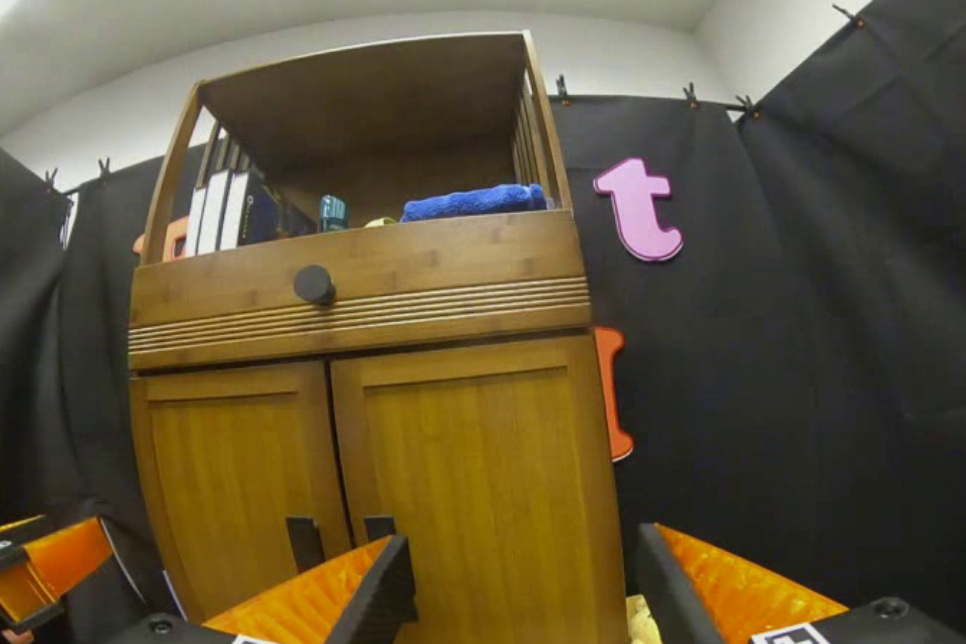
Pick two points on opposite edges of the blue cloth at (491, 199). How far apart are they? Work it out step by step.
Actual size ≈ 16.3 cm
Opposite edges: (405, 208), (542, 195)
Size in pixels = √((542 − 405)² + (208 − 195)²) = 138 px
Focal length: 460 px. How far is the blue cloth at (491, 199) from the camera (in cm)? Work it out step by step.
Depth = focal length × actual size / size in pixels = 460 × 16.3 / 138 = 54.3 cm
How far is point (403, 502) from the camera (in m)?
0.430
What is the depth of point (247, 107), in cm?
63.8
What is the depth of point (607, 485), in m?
0.443
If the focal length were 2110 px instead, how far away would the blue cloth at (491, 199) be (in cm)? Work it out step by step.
Depth = focal length × actual size / size in pixels = 2110 × 16.3 / 138 = 249.2 cm
